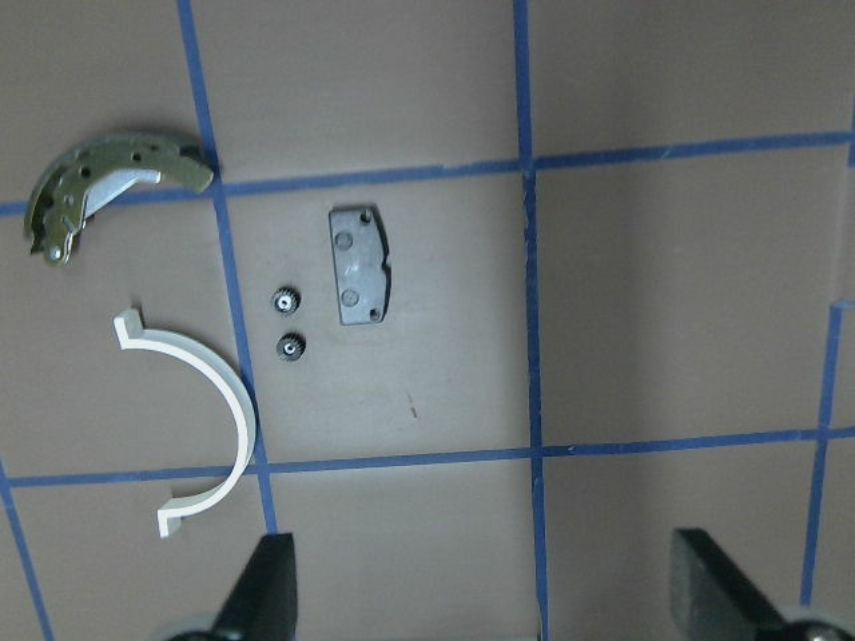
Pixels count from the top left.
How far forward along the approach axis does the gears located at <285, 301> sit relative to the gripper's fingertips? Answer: approximately 32.5 centimeters
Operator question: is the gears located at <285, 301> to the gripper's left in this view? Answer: yep
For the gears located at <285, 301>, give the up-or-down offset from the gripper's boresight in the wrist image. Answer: up by 3.8 centimeters
